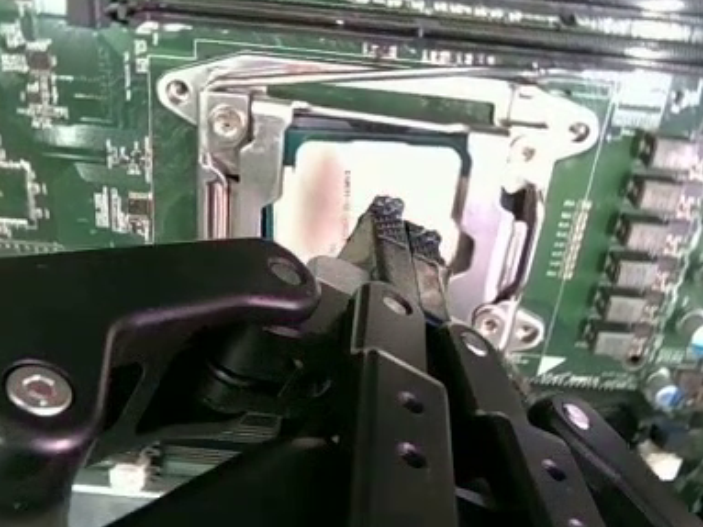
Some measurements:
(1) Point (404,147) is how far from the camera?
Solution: Roughly 168 millimetres
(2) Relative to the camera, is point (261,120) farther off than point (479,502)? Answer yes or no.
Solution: Yes
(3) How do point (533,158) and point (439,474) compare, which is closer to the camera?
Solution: Point (439,474)
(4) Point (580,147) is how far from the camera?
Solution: Roughly 175 millimetres
